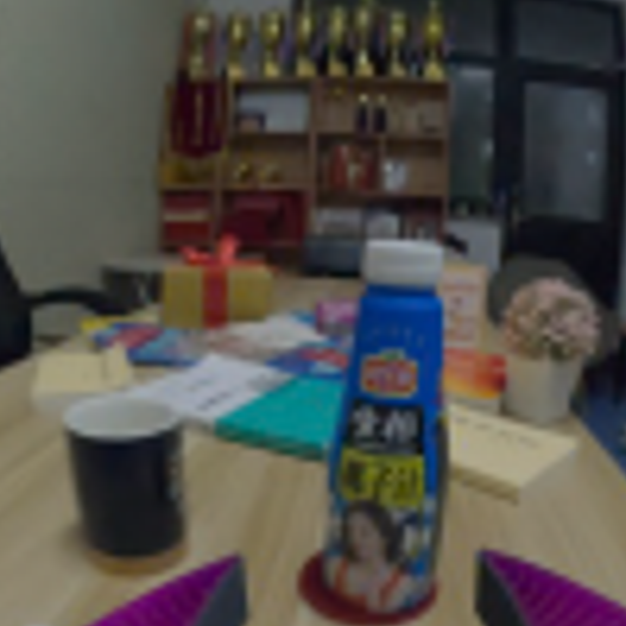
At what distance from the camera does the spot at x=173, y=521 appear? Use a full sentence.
Seen from the camera, the spot at x=173, y=521 lies at a depth of 0.34 meters.

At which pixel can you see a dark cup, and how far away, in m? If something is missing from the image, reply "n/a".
x=123, y=477, 0.31 meters

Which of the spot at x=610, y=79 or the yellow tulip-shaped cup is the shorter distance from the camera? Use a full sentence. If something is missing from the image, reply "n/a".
n/a

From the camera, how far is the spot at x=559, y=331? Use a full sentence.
The range from the camera to the spot at x=559, y=331 is 0.58 meters.

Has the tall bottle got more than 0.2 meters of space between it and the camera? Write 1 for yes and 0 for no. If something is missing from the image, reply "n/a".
1

